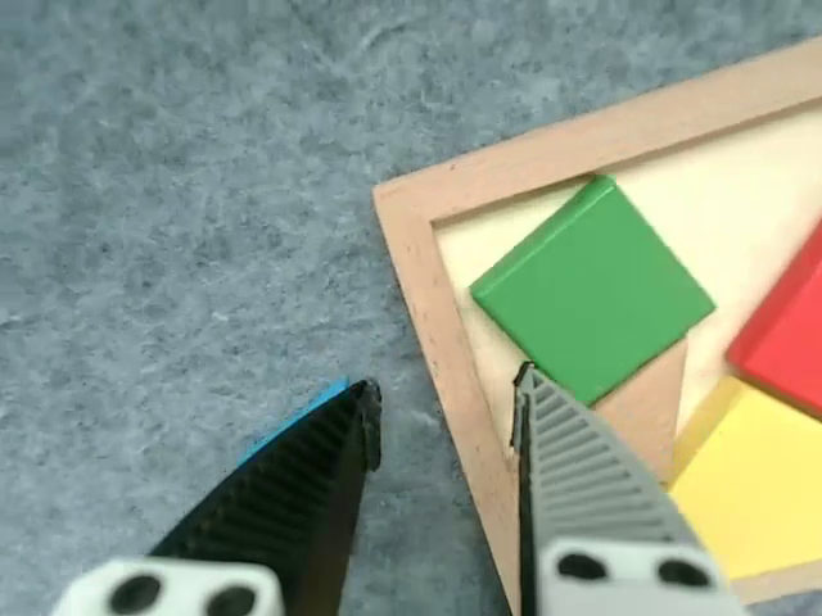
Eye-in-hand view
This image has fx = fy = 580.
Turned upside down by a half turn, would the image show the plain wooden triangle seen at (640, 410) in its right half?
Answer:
No.
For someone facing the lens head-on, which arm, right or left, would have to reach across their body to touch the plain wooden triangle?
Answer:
Right.
